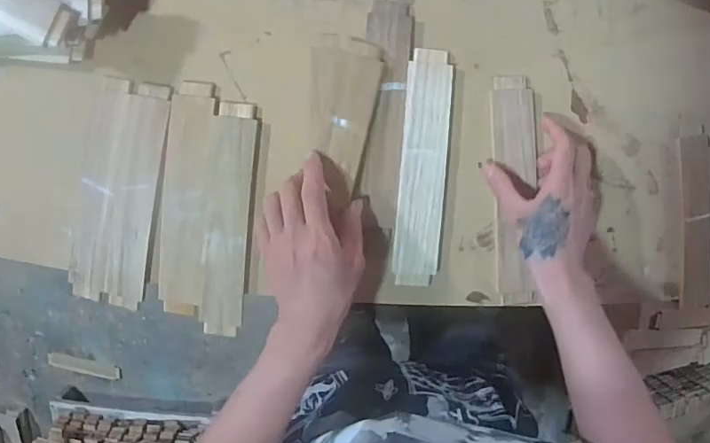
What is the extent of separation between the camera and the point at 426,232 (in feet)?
1.836

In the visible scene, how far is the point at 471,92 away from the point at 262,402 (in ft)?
1.196

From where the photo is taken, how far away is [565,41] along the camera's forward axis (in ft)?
1.786

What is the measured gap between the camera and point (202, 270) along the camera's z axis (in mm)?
553

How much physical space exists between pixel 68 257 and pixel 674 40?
745 millimetres

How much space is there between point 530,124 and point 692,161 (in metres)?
0.224

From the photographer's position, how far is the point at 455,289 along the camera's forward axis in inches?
22.72

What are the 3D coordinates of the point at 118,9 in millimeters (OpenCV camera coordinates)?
(-259, -222, 519)

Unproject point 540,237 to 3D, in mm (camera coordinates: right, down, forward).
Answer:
(170, 18, 485)

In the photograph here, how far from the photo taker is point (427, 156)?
1.795 ft

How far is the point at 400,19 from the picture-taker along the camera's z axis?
0.531 metres

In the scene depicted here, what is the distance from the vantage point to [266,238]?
0.498 metres

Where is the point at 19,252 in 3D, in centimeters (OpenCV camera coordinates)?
(-38.5, 4.9, 54.6)

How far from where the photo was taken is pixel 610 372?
42.1 cm

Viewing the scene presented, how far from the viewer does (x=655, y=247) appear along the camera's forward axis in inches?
22.86
